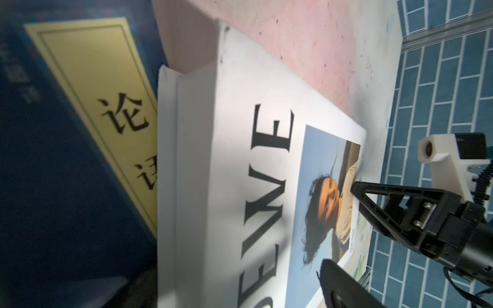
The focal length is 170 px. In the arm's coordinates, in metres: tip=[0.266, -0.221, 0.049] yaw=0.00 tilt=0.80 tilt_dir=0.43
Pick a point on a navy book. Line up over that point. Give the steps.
Navy book: at (67, 199)
Spot straight below the gripper: (238, 268)
Gap right in the image ≈ -0.062 m
Gap up in the image ≈ 0.044 m
Image right, in the arm's axes = (cos(yaw), sin(yaw)) = (cos(0.00), sin(0.00)) = (1.000, 0.000)
Image up, in the arm's axes = (-sin(yaw), cos(yaw)) = (0.000, 1.000)
Move = gap right × image right + gap up × image up = -0.062 × (1.000, 0.000) + 0.044 × (0.000, 1.000) = (-0.062, 0.044) m
Target = tip + move = (0.266, -0.221) + (-0.062, 0.044) = (0.204, -0.177) m
Length of the move = √((-0.062)² + 0.044²) = 0.076 m
Lined up before the move (within 0.02 m)? 0.076 ≥ 0.02, so no
